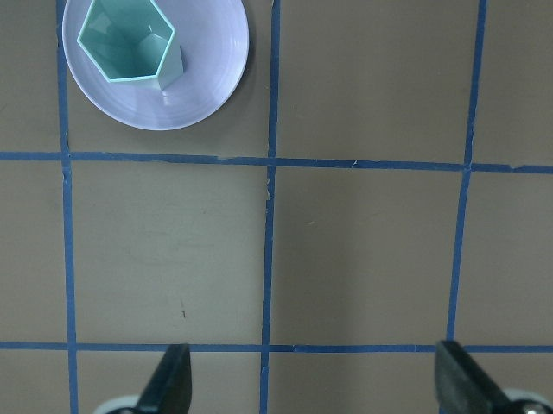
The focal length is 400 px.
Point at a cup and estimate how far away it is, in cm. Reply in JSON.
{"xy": [127, 36], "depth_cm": 42.8}
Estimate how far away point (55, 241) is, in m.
0.485
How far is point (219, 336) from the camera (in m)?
0.512
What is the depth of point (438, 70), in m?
0.477
